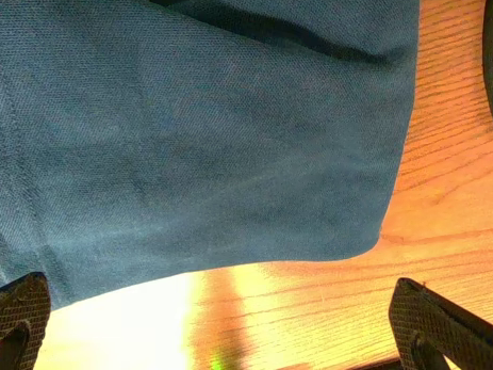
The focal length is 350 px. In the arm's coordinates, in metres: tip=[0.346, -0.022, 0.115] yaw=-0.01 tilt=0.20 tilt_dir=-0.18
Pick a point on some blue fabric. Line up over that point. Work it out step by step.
Blue fabric: pixel (163, 139)
Where the gripper would land: (184, 161)
Offset right in the image ~ -0.009 m
Offset up in the image ~ 0.013 m
Image right, in the arm's axes = (cos(yaw), sin(yaw)) = (cos(-0.01), sin(-0.01)) = (1.000, -0.010)
Image up, in the arm's axes = (-sin(yaw), cos(yaw)) = (0.010, 1.000)
Move = offset right * image right + offset up * image up = -0.009 * (1.000, -0.010) + 0.013 * (0.010, 1.000) = (-0.009, 0.013) m
Target = tip + move = (0.346, -0.022) + (-0.009, 0.013) = (0.337, -0.009) m
Distance to move = sqrt((-0.009)**2 + 0.013**2) = 0.016 m
Lined up to begin with (within 0.02 m)? 0.016 < 0.02, so yes
